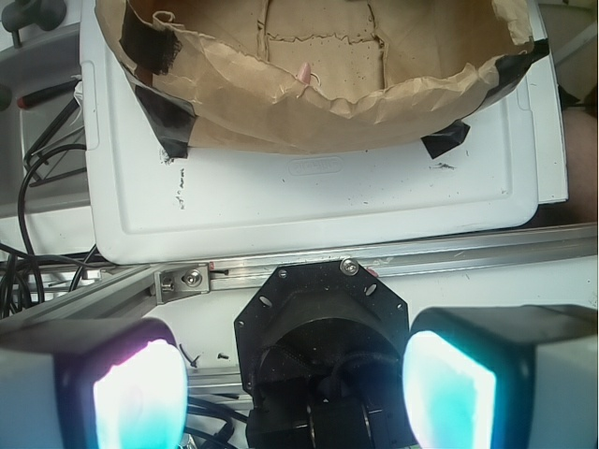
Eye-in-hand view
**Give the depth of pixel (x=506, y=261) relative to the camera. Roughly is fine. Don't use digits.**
Twenty-eight centimetres

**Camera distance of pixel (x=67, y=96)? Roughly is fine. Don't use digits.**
Thirty-three centimetres

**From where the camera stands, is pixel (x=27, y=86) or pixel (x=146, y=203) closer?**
Pixel (x=146, y=203)

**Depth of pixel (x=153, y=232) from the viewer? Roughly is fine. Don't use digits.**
Twenty-eight centimetres

